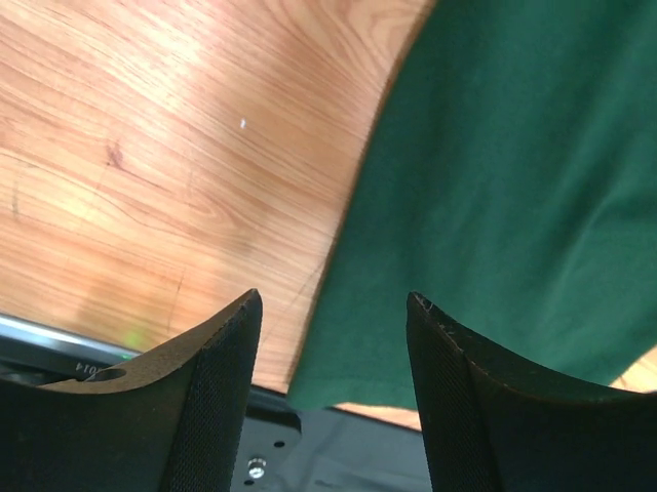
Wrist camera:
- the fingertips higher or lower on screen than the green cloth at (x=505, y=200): Lower.
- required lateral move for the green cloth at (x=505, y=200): Right.
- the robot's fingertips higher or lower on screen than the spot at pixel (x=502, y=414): Higher.
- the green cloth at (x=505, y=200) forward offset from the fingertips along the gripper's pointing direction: 42 mm.
